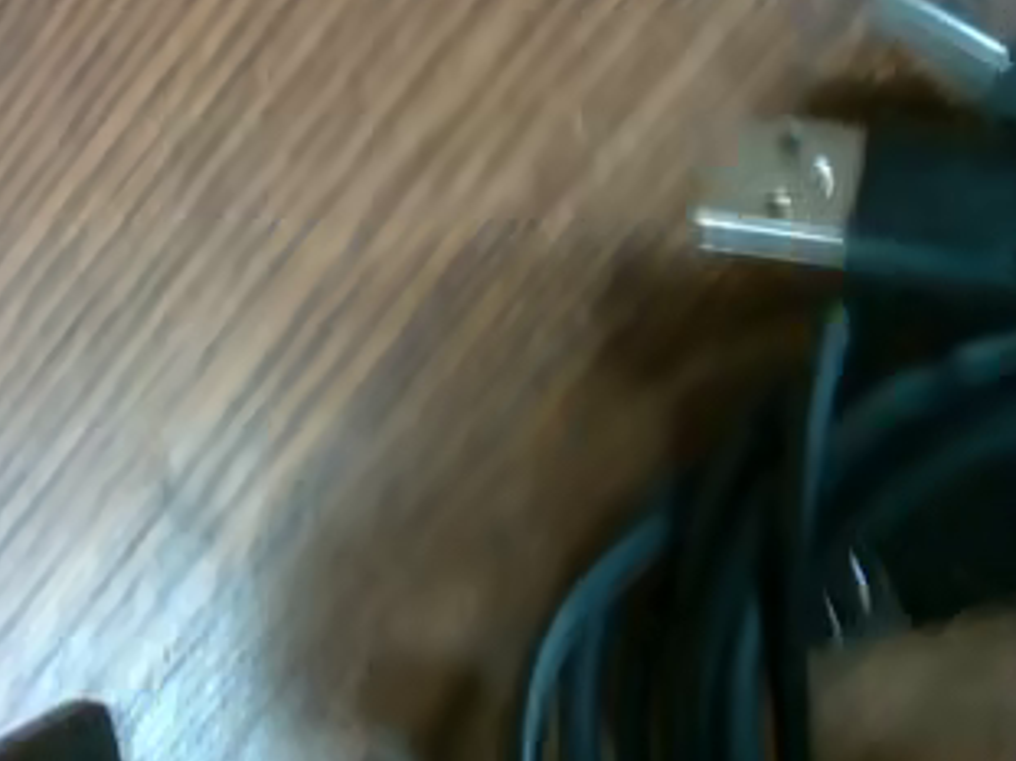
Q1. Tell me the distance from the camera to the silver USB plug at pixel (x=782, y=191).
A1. ~0.108 metres.

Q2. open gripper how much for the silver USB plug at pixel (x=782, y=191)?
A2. ~0.015 metres.

